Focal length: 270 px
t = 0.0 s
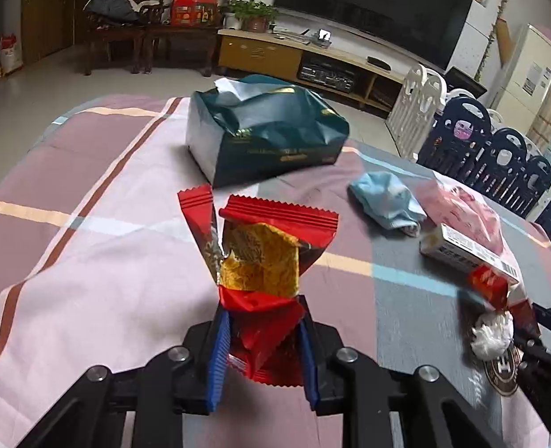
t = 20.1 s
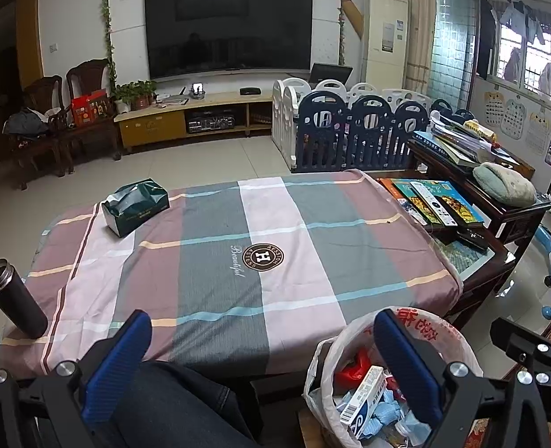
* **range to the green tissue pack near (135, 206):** 584 mm
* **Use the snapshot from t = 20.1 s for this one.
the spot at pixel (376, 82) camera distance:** 2470 mm
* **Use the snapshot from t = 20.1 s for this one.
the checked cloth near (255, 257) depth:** 540 mm
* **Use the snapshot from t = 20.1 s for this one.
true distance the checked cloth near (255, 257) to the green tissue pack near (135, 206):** 313 mm
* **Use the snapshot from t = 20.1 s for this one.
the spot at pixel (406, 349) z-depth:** 86 mm
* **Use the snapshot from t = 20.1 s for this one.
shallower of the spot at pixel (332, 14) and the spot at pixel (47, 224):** the spot at pixel (47, 224)
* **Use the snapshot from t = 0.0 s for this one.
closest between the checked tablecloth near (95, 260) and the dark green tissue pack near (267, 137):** the checked tablecloth
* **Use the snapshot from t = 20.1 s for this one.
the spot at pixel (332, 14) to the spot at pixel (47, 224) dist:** 3288 mm
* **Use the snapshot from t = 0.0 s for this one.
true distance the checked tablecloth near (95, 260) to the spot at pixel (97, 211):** 55 mm
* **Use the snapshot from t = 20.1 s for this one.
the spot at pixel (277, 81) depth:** 1997 mm
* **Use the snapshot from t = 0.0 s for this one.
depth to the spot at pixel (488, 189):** 1353 mm
